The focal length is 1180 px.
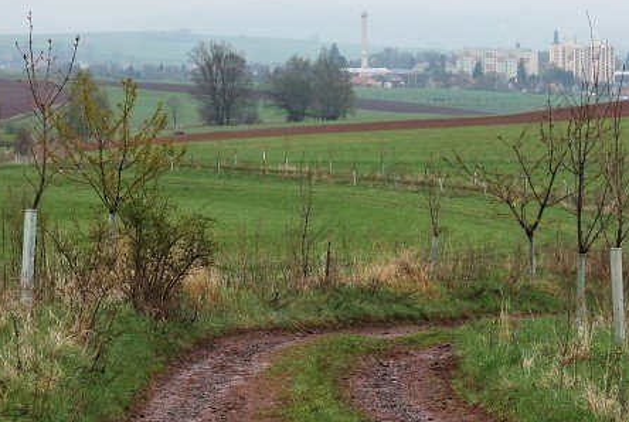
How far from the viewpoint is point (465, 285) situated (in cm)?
2344

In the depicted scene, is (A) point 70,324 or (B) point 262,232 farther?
(B) point 262,232

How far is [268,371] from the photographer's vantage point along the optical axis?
14.8m

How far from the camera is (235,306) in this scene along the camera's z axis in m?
19.5

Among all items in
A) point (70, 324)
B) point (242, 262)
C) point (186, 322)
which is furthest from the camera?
point (242, 262)

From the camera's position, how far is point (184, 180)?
172 ft

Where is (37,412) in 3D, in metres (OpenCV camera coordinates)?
(-2.42, 1.77, 10.47)

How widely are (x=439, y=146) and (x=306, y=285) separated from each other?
4901 centimetres

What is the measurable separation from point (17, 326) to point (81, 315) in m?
1.53

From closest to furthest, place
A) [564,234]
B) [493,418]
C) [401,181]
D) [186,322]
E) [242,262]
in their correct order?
[493,418]
[186,322]
[242,262]
[564,234]
[401,181]

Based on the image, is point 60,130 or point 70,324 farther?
point 60,130

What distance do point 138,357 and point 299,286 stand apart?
697 cm

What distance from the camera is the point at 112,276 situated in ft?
57.4

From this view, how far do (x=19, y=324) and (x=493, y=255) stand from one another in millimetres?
14821

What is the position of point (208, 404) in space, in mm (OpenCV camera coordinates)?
(-1152, 2114, 12912)

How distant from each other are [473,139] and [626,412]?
64.8 metres

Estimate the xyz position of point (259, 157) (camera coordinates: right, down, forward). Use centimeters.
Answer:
(-286, -280, 6378)

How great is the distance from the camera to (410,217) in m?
40.7

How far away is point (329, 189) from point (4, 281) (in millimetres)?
32767

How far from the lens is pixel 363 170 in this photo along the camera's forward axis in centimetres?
5656

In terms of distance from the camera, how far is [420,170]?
183 ft

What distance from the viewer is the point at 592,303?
23.4 m
